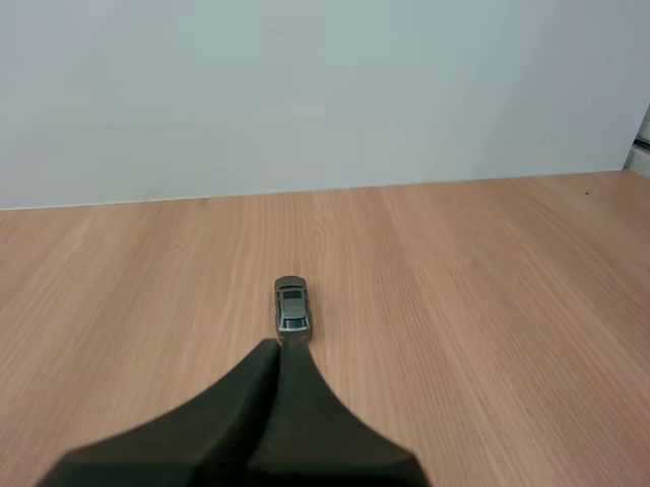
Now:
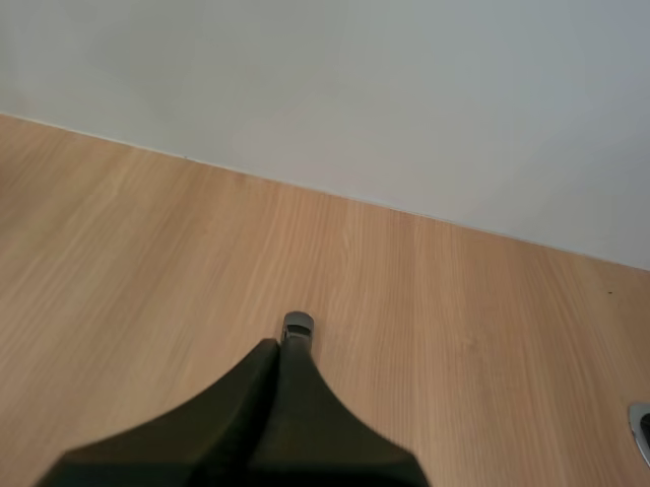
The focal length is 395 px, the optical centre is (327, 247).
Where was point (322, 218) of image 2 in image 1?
[290, 210]
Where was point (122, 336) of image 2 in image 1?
[109, 346]
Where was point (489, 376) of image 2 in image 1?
[500, 282]
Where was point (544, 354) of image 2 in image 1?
[547, 252]
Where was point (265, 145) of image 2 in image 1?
[214, 155]
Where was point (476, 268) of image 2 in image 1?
[452, 208]
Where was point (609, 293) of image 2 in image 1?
[587, 194]
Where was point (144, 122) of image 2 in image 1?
[95, 170]
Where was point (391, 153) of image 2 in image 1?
[332, 122]
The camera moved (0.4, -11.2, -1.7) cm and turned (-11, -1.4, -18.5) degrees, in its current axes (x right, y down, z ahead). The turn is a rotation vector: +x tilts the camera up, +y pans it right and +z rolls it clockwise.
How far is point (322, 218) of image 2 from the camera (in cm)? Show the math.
Match in image 1: (290, 210)
Lens distortion: small
Without the rotation = (290, 210) rotated by (11, 1.4, 18.5) degrees = (325, 124)
Shift in y = 124 - 218 = -94 px
Pixels from centre = 124 - 247 = -123 px
Depth = (focal length · move down - pixels from centre · move ahead) / shift = (395 · (-11.2) - (-123) · (-1.7)) / (-94) = (-4424 - 209.1) / (-94) = -4633.1 / (-94) = 49.3 cm
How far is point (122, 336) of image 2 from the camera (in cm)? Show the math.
Match in image 1: (109, 346)
Lens distortion: small
Without the rotation = (109, 346) rotated by (11, 1.4, 18.5) degrees = (116, 199)
Shift in y = 199 - 336 = -137 px
Pixels from centre = 199 - 247 = -48 px
Depth = (focal length · move down - pixels from centre · move ahead) / shift = (395 · (-11.2) - (-48) · (-1.7)) / (-137) = (-4424 - 81.6) / (-137) = -4505.6 / (-137) = 32.9 cm
